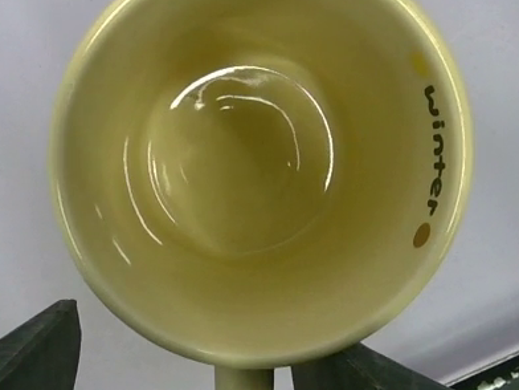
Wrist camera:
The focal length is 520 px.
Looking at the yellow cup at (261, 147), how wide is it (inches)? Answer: 3 inches or so.
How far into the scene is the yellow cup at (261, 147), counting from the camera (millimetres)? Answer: Close to 156 millimetres.
